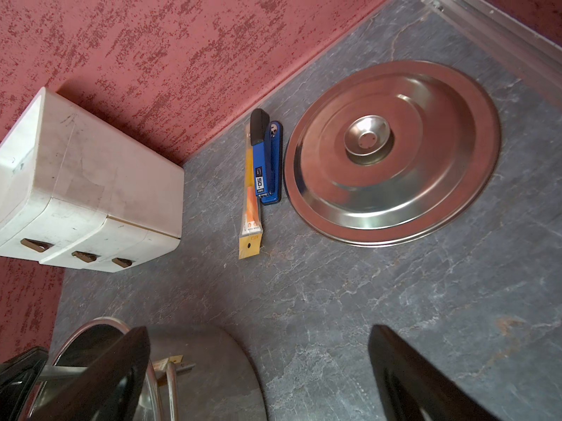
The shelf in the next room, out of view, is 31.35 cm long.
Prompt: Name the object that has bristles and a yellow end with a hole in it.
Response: a paintbrush

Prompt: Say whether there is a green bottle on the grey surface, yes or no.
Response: No

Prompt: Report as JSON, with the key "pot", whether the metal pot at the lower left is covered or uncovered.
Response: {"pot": "uncovered"}

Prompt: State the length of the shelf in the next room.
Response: 31.35 cm

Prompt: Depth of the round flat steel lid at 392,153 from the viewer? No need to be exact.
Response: 32 centimeters from the camera.

